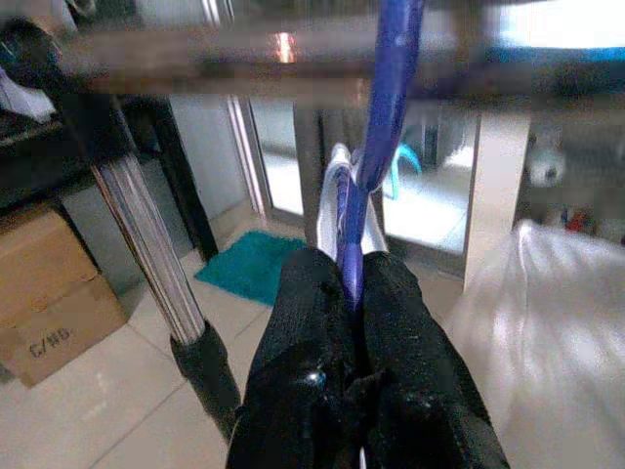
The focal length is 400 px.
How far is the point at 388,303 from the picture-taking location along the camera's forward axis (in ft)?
0.23

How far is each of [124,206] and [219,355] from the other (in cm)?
12.5

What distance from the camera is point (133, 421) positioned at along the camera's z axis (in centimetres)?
102.0

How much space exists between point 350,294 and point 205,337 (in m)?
0.21

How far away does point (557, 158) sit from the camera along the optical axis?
642mm

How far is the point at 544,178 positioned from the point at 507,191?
7.3 cm

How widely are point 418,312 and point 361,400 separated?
0.02m

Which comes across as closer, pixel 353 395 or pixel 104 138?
pixel 353 395

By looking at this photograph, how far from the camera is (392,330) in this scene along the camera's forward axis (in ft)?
0.22

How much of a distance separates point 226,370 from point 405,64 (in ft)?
0.86

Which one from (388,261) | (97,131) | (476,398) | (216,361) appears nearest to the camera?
(476,398)

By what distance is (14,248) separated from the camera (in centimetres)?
104.9

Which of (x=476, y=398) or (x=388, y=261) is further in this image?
(x=388, y=261)

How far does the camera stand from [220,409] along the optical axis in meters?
0.28

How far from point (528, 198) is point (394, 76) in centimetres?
71.6

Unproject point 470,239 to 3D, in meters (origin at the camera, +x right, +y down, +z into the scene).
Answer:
(0.288, 0.021, 0.718)

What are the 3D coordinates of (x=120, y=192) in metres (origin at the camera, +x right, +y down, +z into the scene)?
(-0.096, -0.018, 0.193)

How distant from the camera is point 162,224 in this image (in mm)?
218

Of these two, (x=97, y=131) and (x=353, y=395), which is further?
(x=97, y=131)

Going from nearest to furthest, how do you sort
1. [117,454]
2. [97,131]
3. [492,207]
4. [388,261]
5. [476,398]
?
1. [476,398]
2. [388,261]
3. [97,131]
4. [492,207]
5. [117,454]

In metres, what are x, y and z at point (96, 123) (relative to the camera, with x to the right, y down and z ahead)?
(-0.098, -0.047, 0.175)

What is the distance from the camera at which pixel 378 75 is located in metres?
0.06

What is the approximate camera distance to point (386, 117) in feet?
0.21
